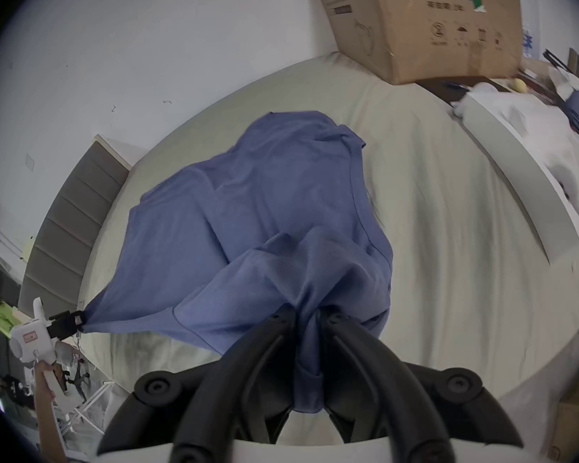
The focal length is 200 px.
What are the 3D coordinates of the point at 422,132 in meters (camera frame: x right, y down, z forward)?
(0.213, -0.161, 0.250)

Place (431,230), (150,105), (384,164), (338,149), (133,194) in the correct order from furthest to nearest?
(150,105), (133,194), (338,149), (384,164), (431,230)

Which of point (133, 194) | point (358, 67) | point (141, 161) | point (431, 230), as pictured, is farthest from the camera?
point (141, 161)

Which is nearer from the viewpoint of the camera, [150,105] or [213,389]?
[213,389]

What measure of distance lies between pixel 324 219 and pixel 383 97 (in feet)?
1.114

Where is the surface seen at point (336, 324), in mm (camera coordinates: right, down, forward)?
(20, 42, 81)

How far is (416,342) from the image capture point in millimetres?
141

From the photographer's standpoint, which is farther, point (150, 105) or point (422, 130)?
point (150, 105)

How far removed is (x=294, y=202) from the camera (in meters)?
0.257

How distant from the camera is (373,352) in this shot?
60mm

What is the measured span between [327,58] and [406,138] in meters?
0.711

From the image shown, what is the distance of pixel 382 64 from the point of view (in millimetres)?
356

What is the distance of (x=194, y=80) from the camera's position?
76.7 cm

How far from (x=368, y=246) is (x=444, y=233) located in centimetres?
9.0

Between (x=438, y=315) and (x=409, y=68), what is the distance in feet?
1.725

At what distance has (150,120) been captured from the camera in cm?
89.5

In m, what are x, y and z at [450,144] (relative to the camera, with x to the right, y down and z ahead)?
(0.243, -0.132, 0.218)

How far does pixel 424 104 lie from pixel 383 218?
293 mm

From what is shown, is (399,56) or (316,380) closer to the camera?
(316,380)

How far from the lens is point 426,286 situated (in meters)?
0.161

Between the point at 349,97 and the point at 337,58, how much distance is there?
1.476ft

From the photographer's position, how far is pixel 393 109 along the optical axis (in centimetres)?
30.4

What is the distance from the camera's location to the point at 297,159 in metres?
0.298
